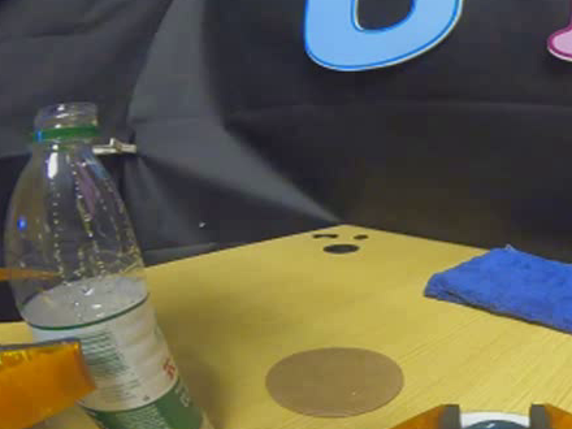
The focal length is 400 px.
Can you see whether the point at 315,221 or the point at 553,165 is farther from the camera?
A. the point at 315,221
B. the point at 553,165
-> A.
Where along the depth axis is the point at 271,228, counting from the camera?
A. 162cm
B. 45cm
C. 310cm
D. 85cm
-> D.
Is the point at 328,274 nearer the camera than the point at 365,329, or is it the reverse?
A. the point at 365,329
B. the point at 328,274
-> A.
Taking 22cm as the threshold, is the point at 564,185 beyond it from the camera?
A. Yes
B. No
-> A.
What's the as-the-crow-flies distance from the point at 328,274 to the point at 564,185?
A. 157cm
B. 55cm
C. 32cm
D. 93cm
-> C.
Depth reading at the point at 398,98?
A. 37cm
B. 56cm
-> B.
